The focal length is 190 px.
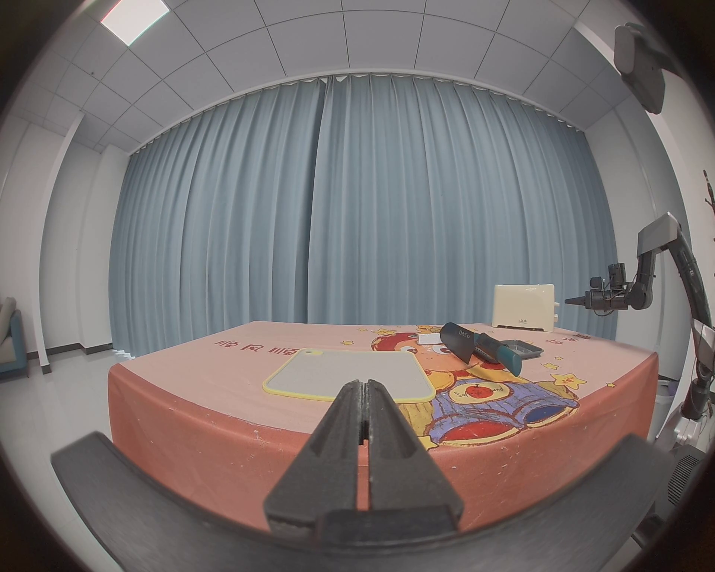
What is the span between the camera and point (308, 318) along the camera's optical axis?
119.7 cm

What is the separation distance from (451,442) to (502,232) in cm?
148.9

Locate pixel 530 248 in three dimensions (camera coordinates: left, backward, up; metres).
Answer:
(-1.295, -1.129, 0.269)

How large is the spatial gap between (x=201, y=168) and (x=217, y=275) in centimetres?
108.4

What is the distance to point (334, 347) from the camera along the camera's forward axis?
464mm

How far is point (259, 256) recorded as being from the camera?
1.276 m

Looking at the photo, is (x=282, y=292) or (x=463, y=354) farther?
(x=282, y=292)

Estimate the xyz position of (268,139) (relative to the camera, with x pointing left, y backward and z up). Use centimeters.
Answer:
(73.2, -128.3, 120.3)

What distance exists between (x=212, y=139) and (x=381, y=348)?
233.6 centimetres

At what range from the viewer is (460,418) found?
0.597 feet

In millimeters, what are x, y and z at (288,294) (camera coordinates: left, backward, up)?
(453, -1243, -65)

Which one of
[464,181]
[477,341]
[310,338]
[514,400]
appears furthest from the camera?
[464,181]

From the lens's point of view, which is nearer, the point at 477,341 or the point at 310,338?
the point at 477,341

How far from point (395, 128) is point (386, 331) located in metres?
1.502

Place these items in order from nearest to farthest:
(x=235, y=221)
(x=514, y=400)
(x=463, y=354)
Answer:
(x=514, y=400) → (x=463, y=354) → (x=235, y=221)

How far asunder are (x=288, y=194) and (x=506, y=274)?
1.649 m

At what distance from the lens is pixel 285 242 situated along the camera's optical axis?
1.248m

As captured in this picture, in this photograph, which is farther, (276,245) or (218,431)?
(276,245)

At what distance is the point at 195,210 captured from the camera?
132.9 cm

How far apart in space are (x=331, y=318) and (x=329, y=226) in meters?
0.610

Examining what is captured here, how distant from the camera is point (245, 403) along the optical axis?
20.9 cm

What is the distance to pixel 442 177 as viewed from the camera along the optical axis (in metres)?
1.221

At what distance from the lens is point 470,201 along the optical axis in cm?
121.0
